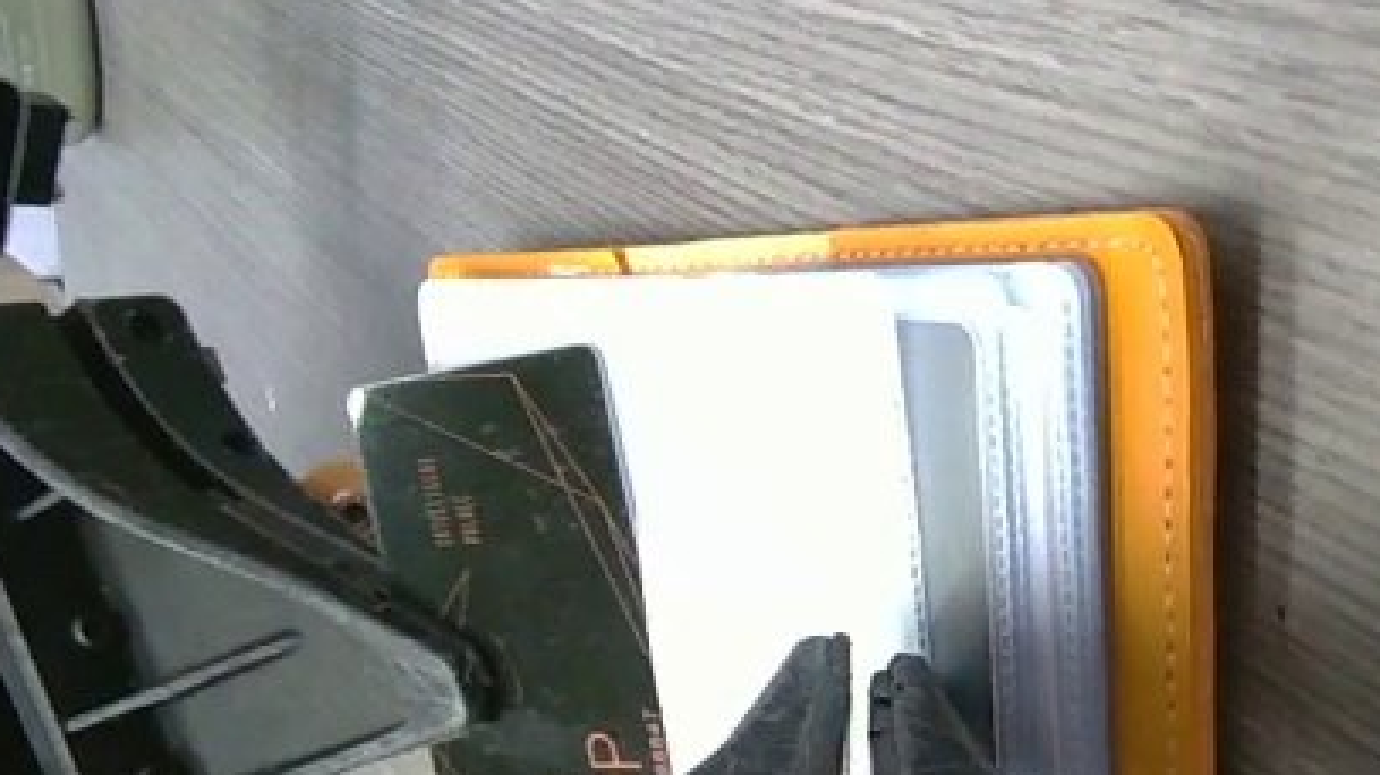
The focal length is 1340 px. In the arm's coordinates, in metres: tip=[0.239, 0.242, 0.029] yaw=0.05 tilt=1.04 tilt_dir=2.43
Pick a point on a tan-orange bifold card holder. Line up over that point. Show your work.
Tan-orange bifold card holder: pixel (967, 406)
Spot straight below the gripper: (974, 651)
Offset right in the picture ≈ 0.009 m
Offset up in the picture ≈ 0.032 m
Picture right, in the arm's axes = (cos(yaw), sin(yaw)) = (cos(0.05), sin(0.05)) = (0.999, 0.050)
Picture up, in the arm's axes = (-sin(yaw), cos(yaw)) = (-0.050, 0.999)
Move = offset right × picture right + offset up × picture up = 0.009 × (0.999, 0.050) + 0.032 × (-0.050, 0.999) = (0.007, 0.032) m
Goal = tip + move = (0.239, 0.242) + (0.007, 0.032) = (0.246, 0.274) m
Distance to move = √(0.007² + 0.032²) = 0.033 m
Lined up already (within 0.02 m)? 0.033 ≥ 0.02, so no
